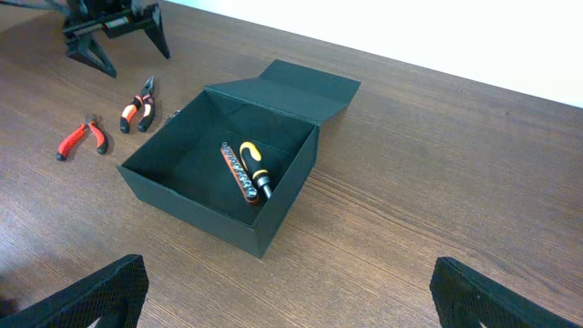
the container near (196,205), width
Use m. Somewhere near 0.209 m.
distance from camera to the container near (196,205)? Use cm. It's roughly 33.6 cm from the lens.
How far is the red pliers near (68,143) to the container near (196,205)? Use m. Approximately 0.317 m.
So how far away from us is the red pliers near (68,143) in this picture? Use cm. 49.2 cm, roughly.
